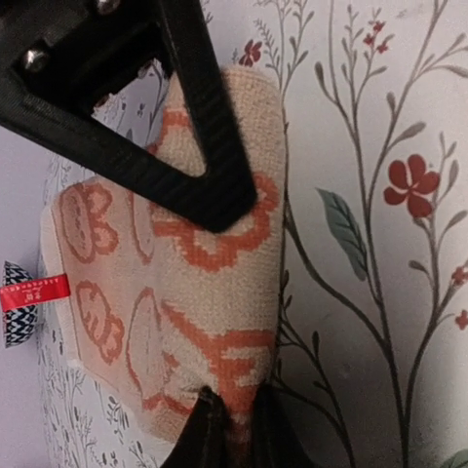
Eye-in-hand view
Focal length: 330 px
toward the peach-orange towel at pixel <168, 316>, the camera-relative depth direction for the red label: closer
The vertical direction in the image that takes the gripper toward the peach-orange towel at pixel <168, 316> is up.
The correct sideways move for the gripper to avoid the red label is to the right.
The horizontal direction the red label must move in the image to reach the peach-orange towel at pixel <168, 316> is right.
